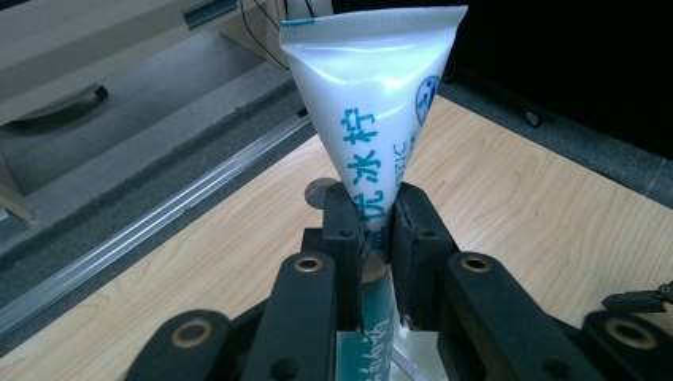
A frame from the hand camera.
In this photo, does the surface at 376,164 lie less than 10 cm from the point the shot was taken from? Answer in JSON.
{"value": true}
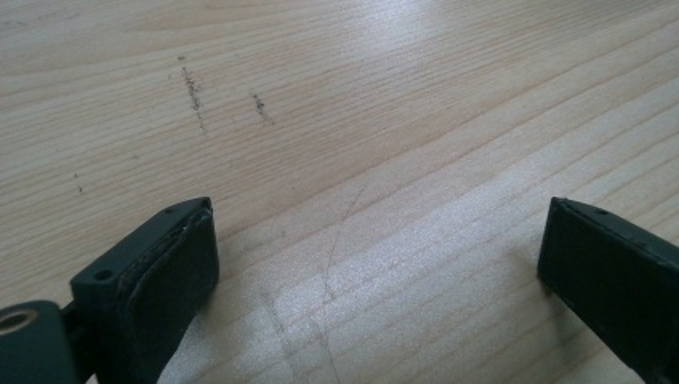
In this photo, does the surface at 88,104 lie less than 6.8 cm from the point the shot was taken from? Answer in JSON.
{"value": false}
